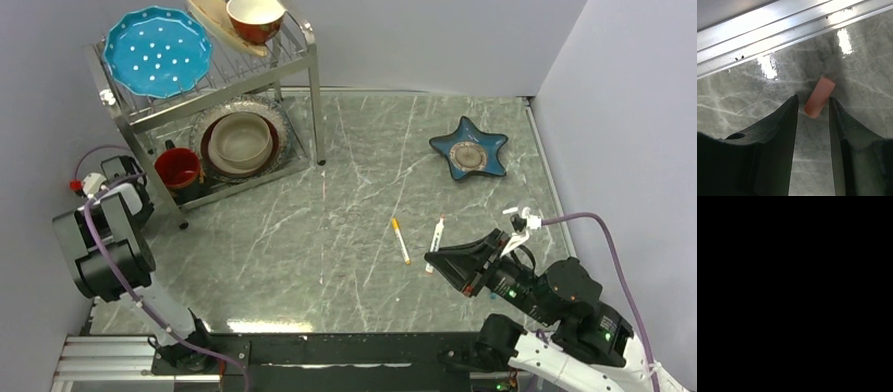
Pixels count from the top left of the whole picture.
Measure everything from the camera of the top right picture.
is it lined up with the cap at pixel (821, 94) within 2 centimeters or not
Yes
